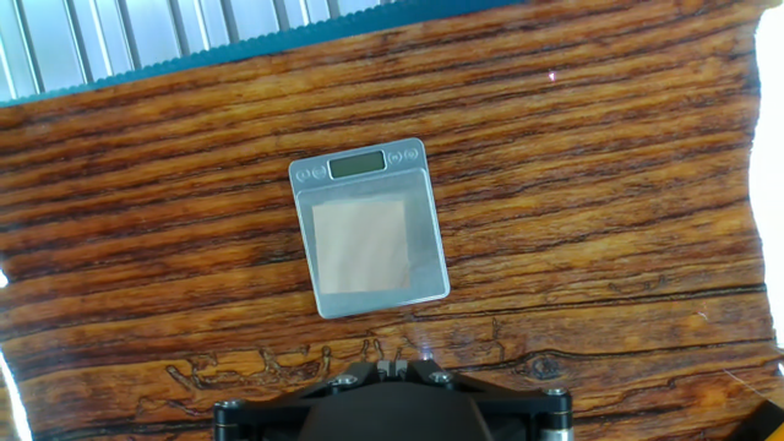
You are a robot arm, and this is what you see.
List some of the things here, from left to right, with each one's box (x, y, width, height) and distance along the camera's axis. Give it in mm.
- silver digital scale: [289, 138, 161, 180]; 426 mm
- beige square paper: [312, 200, 97, 94]; 428 mm

